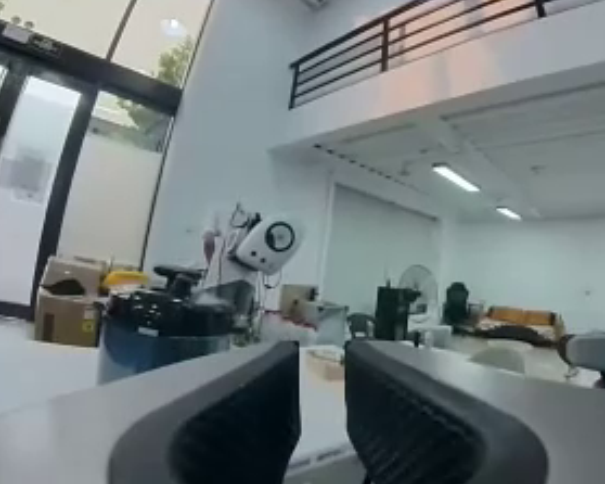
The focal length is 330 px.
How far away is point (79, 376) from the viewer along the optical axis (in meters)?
0.683

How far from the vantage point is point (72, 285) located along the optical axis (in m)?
2.644

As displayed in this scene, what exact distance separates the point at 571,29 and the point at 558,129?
4.735 ft

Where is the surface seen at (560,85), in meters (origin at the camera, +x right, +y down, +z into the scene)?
(1.807, -1.029, 1.709)

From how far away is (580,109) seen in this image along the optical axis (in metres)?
2.179

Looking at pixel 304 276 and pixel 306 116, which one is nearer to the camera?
pixel 306 116

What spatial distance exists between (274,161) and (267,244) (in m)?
2.429

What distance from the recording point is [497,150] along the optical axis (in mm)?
3439

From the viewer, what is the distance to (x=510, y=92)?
1.944 meters

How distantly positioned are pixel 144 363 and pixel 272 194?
12.326 feet

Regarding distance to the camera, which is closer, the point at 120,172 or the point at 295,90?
the point at 120,172

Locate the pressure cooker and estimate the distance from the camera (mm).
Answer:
(163, 322), 515 mm

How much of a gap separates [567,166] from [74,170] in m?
5.831

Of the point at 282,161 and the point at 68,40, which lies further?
the point at 282,161

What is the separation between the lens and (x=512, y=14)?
6.286 ft

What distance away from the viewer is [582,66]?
4.699 feet

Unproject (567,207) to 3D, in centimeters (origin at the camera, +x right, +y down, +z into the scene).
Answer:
(500.5, -48.0, 509.3)

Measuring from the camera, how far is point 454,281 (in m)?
7.245
